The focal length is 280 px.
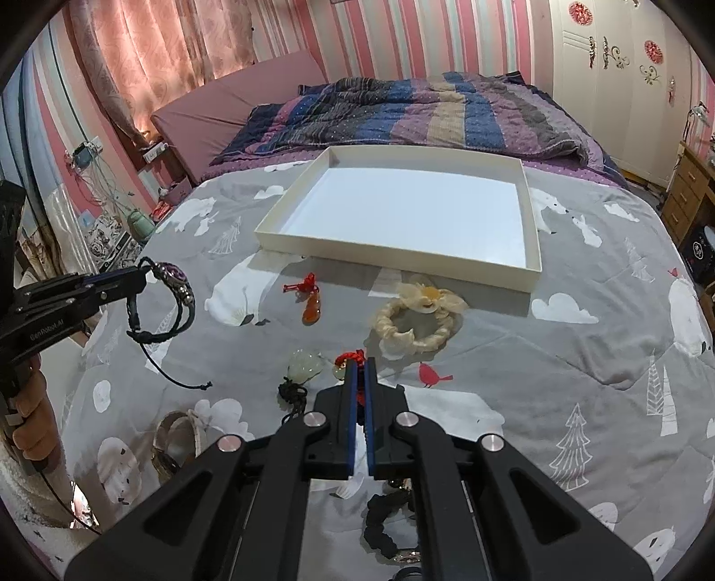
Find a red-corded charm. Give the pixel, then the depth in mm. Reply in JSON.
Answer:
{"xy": [351, 360], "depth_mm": 118}

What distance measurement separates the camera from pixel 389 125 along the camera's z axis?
1081 mm

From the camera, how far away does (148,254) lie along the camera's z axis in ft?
1.400

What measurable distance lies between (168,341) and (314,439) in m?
0.315

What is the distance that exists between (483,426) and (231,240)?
15.74 inches

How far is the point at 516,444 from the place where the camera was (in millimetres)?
164

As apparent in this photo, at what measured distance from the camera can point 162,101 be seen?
1006 mm

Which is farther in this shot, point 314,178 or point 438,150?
point 314,178

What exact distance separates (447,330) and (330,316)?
113mm

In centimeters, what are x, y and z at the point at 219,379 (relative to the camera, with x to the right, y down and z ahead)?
(-14.1, 8.8, 24.6)

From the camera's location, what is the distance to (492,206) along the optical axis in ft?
1.059

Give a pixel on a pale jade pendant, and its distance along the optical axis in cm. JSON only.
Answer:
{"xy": [306, 364], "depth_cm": 23.9}

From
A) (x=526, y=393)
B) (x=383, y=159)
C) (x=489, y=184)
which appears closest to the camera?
(x=526, y=393)

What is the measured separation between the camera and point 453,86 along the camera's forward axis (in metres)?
1.447

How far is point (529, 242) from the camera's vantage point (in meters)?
0.259

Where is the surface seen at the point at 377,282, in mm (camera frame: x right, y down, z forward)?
(20, -11, 282)

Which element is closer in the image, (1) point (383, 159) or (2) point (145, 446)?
(2) point (145, 446)

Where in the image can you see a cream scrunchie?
[414, 324]

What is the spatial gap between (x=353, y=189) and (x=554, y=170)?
0.898 m

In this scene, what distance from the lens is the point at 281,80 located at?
1.770 metres
